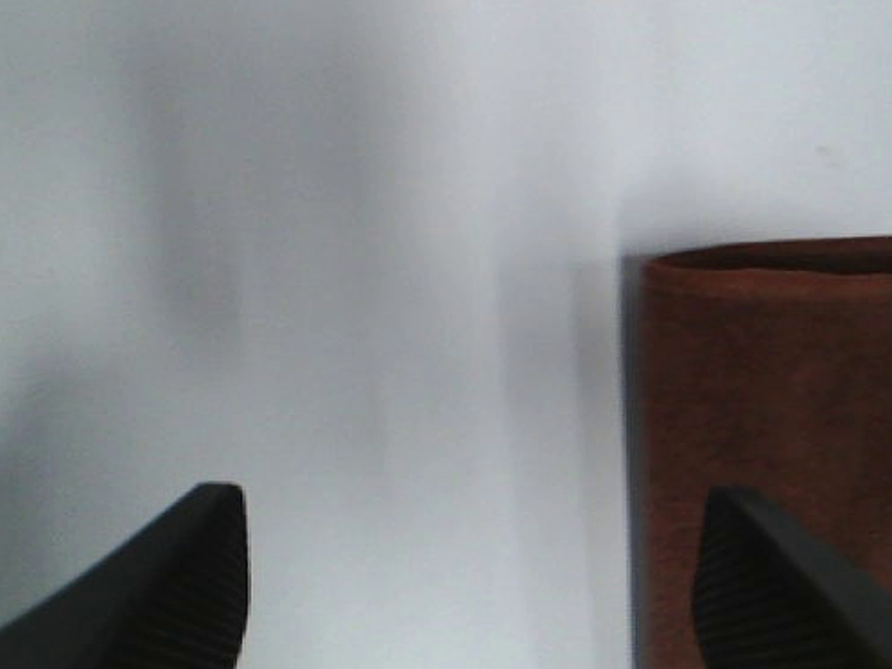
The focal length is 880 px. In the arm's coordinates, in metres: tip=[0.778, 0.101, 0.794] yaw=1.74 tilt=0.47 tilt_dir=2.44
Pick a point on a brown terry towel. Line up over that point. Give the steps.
Brown terry towel: at (865, 379)
Going straight down, the gripper lands at: (357, 450)
Gap right in the picture ~ 0.129 m
Gap up in the picture ~ 0.010 m
Picture right, in the arm's axes = (cos(yaw), sin(yaw)) = (cos(1.74), sin(1.74)) = (-0.168, 0.986)
Picture up, in the arm's axes = (-sin(yaw), cos(yaw)) = (-0.986, -0.168)
Move = gap right * picture right + gap up * picture up = 0.129 * (-0.168, 0.986) + 0.010 * (-0.986, -0.168) = (-0.032, 0.126) m
New position = tip + move = (0.778, 0.101) + (-0.032, 0.126) = (0.746, 0.227) m
Distance to move = sqrt((-0.032)**2 + 0.126**2) = 0.130 m
Lined up before moving (within 0.02 m)? 0.130 >= 0.02, so no
